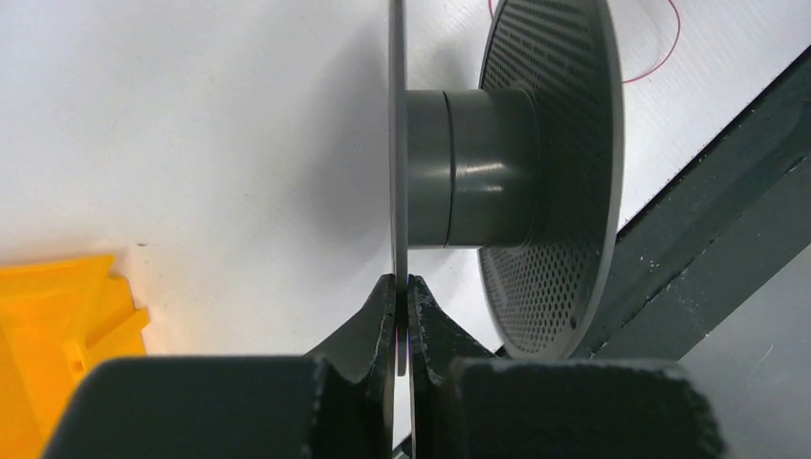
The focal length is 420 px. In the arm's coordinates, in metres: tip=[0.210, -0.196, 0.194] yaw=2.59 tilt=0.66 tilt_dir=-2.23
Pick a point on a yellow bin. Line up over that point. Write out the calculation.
Yellow bin: pixel (72, 320)
Spot straight below the gripper: (392, 208)
Error right in the image ≈ -0.201 m
Error up in the image ≈ -0.057 m
Image right, in the arm's axes = (cos(yaw), sin(yaw)) = (cos(2.59), sin(2.59)) = (-0.852, 0.524)
Image up, in the arm's axes = (-sin(yaw), cos(yaw)) = (-0.524, -0.852)
Move = error right × image right + error up × image up = -0.201 × (-0.852, 0.524) + (-0.057) × (-0.524, -0.852) = (0.201, -0.057) m
Target = tip + move = (0.210, -0.196) + (0.201, -0.057) = (0.411, -0.253) m
Distance to move = √(0.201² + (-0.057)²) = 0.209 m
Lined up already (within 0.02 m)? 0.209 ≥ 0.02, so no
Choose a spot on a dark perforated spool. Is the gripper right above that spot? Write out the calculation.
Dark perforated spool: pixel (550, 56)
Spot straight below the gripper: (392, 208)
Error right in the image ≈ 0.055 m
Error up in the image ≈ 0.082 m
Image right, in the arm's axes = (cos(yaw), sin(yaw)) = (cos(2.59), sin(2.59)) = (-0.852, 0.524)
Image up, in the arm's axes = (-sin(yaw), cos(yaw)) = (-0.524, -0.852)
Move = error right × image right + error up × image up = 0.055 × (-0.852, 0.524) + 0.082 × (-0.524, -0.852) = (-0.090, -0.041) m
Target = tip + move = (0.210, -0.196) + (-0.090, -0.041) = (0.120, -0.237) m
Distance to move = √((-0.090)² + (-0.041)²) = 0.099 m
Lined up (within 0.02 m)? 0.099 ≥ 0.02, so no
